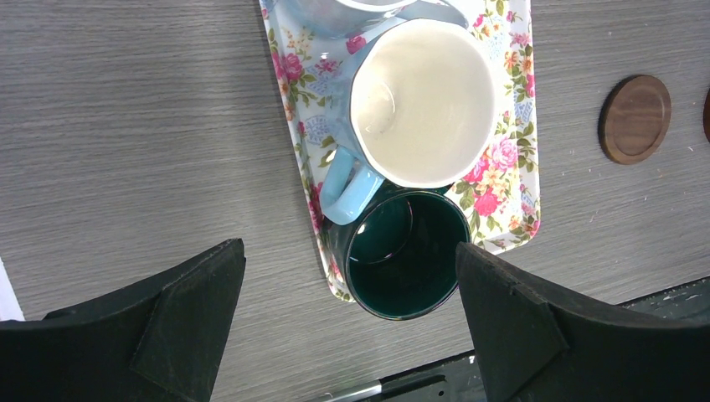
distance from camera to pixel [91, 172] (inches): 9.7
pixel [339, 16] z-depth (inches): 8.1
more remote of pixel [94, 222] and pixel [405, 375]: pixel [405, 375]
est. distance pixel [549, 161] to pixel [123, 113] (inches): 14.5
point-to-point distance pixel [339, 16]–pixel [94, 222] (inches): 8.6
